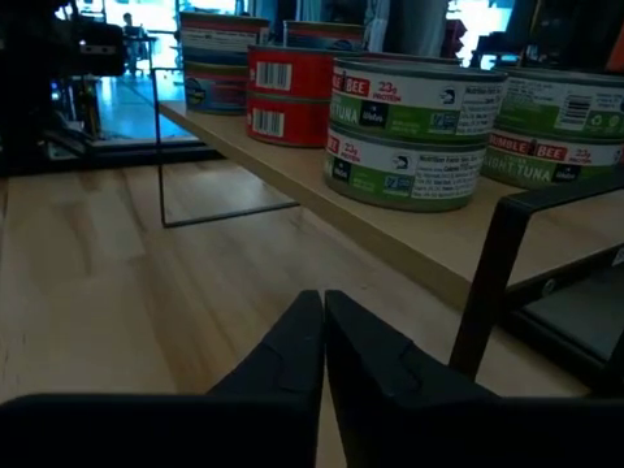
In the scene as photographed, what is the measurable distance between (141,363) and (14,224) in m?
0.285

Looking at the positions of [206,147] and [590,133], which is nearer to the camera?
[590,133]

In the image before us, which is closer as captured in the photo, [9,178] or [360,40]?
[360,40]

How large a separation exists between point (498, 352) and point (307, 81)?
26.1 centimetres

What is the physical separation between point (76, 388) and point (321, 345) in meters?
0.261

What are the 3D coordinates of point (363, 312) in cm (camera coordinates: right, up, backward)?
(1.1, -1.7, -9.1)

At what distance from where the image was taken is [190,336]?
0.325 meters

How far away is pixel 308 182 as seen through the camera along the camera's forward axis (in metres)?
0.240

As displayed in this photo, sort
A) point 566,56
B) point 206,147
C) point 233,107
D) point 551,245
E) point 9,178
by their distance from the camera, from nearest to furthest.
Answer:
point 551,245 < point 233,107 < point 9,178 < point 206,147 < point 566,56

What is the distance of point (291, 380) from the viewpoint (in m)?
0.061

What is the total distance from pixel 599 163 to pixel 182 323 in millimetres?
310

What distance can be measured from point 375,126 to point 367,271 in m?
0.262

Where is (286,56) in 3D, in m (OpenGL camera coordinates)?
(-0.017, 0.118, -0.279)

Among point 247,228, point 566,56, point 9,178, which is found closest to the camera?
point 247,228

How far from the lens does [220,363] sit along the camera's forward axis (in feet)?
0.998

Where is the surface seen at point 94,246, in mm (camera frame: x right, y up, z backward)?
(-230, -13, -428)

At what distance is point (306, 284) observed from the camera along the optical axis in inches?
16.24

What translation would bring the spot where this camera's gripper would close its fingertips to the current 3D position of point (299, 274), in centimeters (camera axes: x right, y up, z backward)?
(-1.5, -2.2, -31.6)

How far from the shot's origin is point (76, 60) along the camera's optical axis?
1.575 ft

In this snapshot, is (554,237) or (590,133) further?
(590,133)

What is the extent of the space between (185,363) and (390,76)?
0.769 feet

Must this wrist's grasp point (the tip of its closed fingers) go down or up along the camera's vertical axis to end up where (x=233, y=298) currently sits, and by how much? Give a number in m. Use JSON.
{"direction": "down", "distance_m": 0.039}

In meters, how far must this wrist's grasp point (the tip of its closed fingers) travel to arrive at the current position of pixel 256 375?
0.049

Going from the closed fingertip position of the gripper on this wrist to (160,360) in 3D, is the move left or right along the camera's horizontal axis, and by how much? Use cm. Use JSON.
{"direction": "left", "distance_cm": 11.2}

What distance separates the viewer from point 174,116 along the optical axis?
392mm

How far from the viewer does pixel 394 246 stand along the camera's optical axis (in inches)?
7.28

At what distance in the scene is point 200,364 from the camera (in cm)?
30.0
